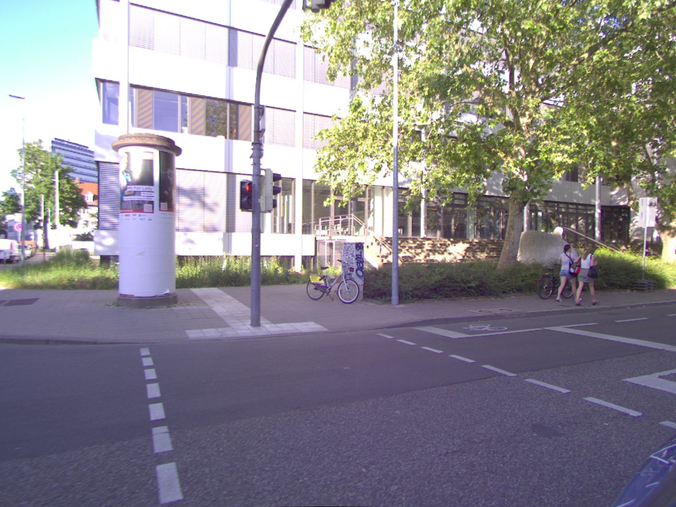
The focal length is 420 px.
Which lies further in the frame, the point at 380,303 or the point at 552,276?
the point at 552,276

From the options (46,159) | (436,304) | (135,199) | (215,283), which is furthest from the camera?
(46,159)

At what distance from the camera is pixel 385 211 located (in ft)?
90.5

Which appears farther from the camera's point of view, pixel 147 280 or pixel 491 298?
pixel 491 298

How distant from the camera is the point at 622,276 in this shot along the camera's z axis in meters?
15.9

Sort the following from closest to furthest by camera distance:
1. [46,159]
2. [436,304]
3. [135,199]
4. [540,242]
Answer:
[135,199], [436,304], [540,242], [46,159]

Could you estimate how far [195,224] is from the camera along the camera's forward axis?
21387mm

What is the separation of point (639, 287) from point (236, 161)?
18832 mm

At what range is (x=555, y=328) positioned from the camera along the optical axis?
342 inches

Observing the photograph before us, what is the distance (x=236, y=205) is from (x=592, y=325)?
57.6ft

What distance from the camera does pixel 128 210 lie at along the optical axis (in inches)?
399

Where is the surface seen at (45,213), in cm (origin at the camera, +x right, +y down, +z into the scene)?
(-5184, -670, 7282)

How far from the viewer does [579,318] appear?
10.3 m

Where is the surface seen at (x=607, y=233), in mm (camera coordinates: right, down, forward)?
(23618, -1676, 37373)

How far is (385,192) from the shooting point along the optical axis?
1088 inches

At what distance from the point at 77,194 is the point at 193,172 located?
217ft

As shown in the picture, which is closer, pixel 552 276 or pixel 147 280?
pixel 147 280

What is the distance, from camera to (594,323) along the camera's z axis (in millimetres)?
9435

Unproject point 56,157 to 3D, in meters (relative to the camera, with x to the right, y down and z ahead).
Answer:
(-49.27, -16.14, 71.99)

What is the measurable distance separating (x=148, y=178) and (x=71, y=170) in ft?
258

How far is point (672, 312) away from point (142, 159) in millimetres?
14123

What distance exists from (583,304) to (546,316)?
7.03 ft

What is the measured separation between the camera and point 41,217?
73.4m
